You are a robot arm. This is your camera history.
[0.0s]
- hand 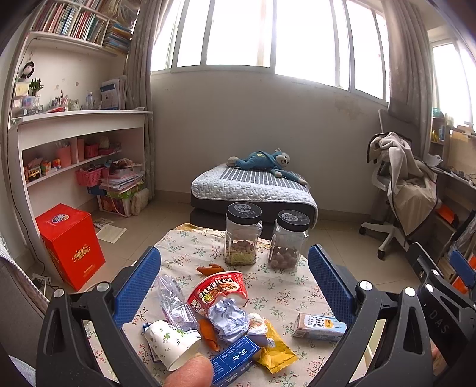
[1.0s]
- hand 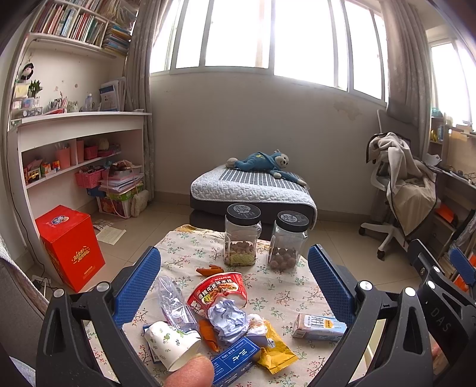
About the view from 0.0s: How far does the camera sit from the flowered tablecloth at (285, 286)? about 43.7 cm
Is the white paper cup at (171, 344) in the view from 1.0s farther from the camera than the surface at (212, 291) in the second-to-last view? no
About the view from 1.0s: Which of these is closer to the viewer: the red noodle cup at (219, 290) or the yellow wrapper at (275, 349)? the yellow wrapper
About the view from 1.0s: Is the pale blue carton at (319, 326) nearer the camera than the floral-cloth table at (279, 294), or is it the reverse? the pale blue carton
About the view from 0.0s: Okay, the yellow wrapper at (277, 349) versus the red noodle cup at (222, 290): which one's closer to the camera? the yellow wrapper
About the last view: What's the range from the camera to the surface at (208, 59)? about 108.9 cm
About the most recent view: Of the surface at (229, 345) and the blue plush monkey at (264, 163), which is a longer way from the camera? the blue plush monkey at (264, 163)
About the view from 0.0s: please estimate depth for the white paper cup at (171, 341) about 21.6 cm
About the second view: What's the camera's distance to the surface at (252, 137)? about 123.7 cm
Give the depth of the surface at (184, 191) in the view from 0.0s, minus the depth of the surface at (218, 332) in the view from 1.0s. 114.0 cm
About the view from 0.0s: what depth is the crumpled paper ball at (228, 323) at about 28.2 cm
